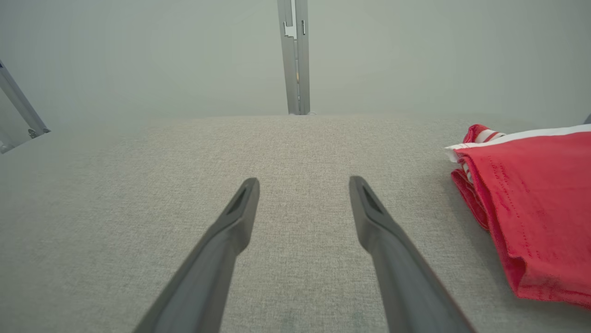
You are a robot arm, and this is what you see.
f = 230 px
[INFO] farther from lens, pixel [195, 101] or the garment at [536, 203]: pixel [195, 101]
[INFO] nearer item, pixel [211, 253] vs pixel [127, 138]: pixel [211, 253]
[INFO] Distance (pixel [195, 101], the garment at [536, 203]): 816 mm
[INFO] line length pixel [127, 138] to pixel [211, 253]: 439 mm
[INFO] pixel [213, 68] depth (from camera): 680 mm
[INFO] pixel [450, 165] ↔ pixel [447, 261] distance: 137 mm
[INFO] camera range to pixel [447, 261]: 178 mm
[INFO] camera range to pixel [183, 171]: 294 mm
